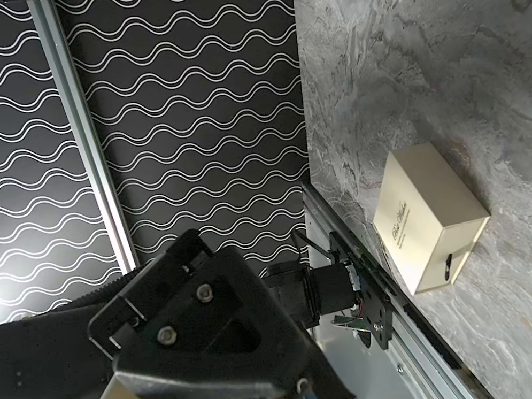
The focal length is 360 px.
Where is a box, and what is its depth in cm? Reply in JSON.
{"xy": [429, 215], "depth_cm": 24.4}
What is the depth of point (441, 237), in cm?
23.7
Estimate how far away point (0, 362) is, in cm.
18.5
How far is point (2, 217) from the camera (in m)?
0.654
